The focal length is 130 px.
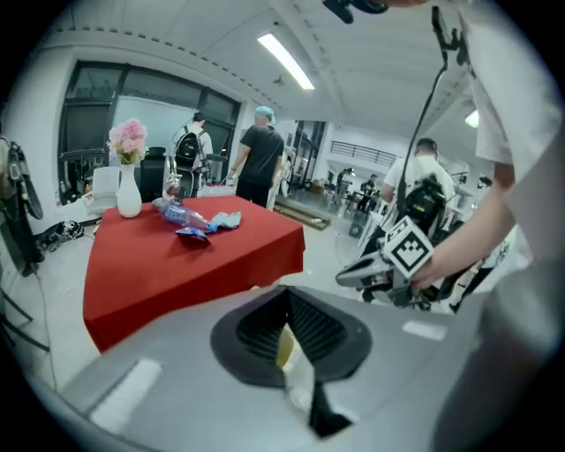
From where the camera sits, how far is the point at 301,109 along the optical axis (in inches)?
120.73

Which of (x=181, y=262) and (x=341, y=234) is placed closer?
(x=181, y=262)

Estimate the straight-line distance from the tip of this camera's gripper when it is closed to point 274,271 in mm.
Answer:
476

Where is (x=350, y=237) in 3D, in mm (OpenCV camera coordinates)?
(1500, 369, 2779)

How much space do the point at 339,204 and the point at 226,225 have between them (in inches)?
179.47

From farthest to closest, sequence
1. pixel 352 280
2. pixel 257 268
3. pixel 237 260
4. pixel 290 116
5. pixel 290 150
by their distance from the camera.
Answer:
1. pixel 290 150
2. pixel 290 116
3. pixel 257 268
4. pixel 237 260
5. pixel 352 280

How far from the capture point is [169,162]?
0.405 metres

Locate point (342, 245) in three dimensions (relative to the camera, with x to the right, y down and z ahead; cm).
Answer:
(109.6, 47.0, 232.3)

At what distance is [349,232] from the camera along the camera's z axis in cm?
295.1

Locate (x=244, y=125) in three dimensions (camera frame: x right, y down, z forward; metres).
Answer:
(-0.934, -2.286, 2.742)

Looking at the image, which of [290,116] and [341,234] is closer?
[341,234]

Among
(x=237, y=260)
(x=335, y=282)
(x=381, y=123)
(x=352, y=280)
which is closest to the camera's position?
(x=352, y=280)

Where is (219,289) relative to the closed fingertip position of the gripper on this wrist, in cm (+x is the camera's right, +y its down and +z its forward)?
(-17.3, 12.2, 18.9)

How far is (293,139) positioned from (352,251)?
13.693ft

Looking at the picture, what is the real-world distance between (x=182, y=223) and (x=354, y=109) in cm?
376.6

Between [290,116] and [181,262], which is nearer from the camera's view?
[181,262]

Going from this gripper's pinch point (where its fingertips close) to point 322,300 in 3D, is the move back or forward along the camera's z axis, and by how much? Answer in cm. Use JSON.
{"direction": "back", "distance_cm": 3.1}

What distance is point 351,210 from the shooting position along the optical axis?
4.118 metres

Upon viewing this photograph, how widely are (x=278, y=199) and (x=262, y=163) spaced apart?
2.358m

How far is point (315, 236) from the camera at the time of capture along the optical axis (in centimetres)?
248.0

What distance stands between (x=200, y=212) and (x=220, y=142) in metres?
3.079

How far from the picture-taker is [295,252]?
671 mm

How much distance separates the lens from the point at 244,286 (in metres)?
0.388

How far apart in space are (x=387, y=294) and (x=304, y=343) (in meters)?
0.229

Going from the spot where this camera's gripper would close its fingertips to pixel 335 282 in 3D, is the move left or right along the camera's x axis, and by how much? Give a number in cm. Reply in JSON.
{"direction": "right", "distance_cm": 59.5}

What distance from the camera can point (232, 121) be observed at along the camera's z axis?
2726mm

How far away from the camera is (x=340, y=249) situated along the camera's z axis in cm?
217.2
